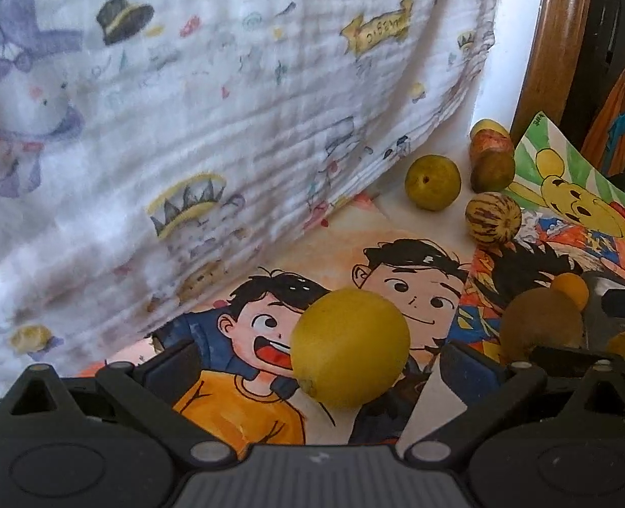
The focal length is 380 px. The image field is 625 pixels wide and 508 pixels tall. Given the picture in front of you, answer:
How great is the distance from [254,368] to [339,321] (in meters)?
0.060

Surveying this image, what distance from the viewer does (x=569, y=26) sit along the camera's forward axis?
0.385 metres

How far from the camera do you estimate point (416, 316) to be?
242 millimetres

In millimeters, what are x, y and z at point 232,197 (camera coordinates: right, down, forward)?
(-35, -25, 160)

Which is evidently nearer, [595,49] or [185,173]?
[185,173]

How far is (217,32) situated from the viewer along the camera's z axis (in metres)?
0.112

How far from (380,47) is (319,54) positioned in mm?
54

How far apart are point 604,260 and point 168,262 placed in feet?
1.329

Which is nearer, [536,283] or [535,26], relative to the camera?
[536,283]

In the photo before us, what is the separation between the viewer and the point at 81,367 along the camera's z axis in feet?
0.452

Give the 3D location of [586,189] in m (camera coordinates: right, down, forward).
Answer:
(0.427, -0.100, 0.466)

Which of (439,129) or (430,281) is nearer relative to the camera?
(430,281)

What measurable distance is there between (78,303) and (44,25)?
93 mm

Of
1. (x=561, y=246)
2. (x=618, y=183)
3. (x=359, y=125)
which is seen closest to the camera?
(x=359, y=125)

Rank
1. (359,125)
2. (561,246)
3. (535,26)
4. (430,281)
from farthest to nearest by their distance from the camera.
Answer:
(535,26) > (561,246) > (430,281) > (359,125)

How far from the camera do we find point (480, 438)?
61 mm

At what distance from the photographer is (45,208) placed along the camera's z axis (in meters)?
0.092

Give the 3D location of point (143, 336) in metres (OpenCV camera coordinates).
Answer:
(-0.081, 0.040, 0.165)

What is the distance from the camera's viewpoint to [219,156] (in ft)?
0.467

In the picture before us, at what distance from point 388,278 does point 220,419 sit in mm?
158

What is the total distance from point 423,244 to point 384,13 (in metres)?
0.192

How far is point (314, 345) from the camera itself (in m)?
0.164

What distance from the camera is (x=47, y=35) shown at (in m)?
0.069
